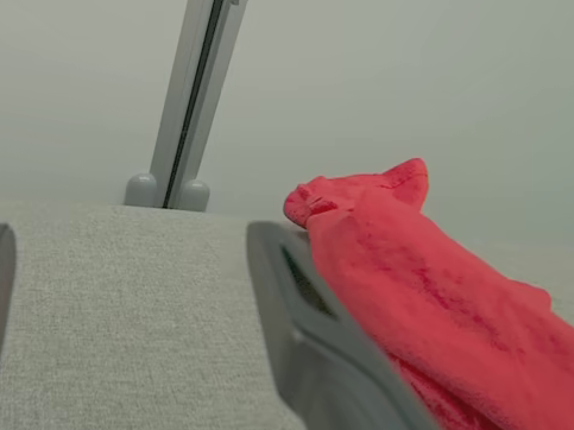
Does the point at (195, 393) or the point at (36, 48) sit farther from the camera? My answer is the point at (36, 48).
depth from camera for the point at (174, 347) Somewhere near 286 mm.
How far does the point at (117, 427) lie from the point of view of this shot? Estimated at 232 mm.
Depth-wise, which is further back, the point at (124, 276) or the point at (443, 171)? The point at (443, 171) sits farther back.
